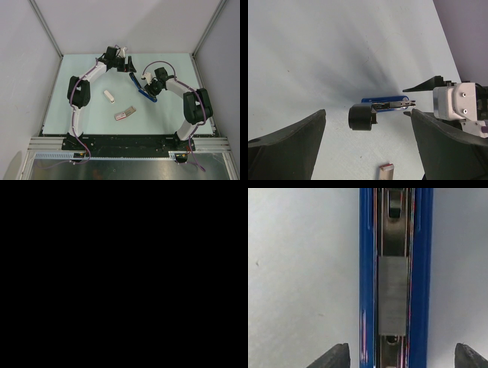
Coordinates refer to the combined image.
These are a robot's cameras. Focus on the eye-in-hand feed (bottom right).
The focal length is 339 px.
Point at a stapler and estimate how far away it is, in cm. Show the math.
Position in the image: (422, 232)
Opposite edges: (359, 267), (430, 267)
Size in pixels = 430 - 359 = 71 px
True size ≈ 3.4 cm
Distance from the camera = focal length × true size / size in pixels = 339 × 3.4 / 71 = 16.2 cm
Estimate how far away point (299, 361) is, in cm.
18.9
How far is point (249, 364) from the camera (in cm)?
19.1
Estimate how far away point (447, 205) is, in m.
0.16
